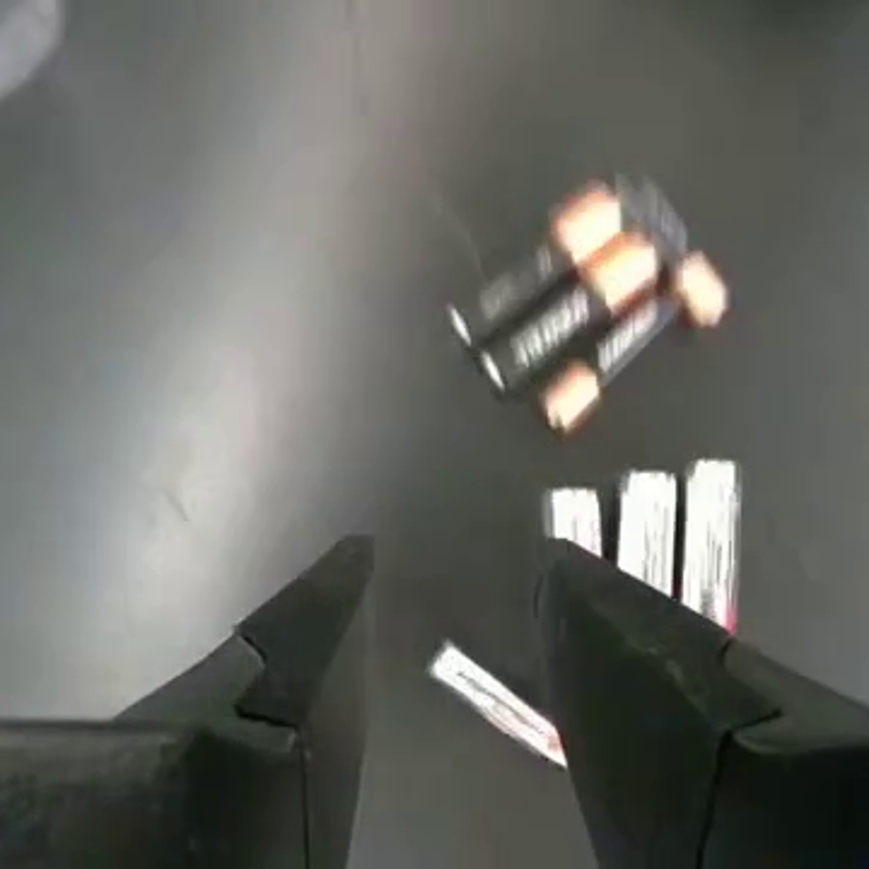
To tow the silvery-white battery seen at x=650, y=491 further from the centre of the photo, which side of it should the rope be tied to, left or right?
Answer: right
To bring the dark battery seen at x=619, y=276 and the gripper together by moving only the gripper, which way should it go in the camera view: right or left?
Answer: right
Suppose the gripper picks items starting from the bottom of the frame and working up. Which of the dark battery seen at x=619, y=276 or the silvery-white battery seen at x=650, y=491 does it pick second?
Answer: the dark battery
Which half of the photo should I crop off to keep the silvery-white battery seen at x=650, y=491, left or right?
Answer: left
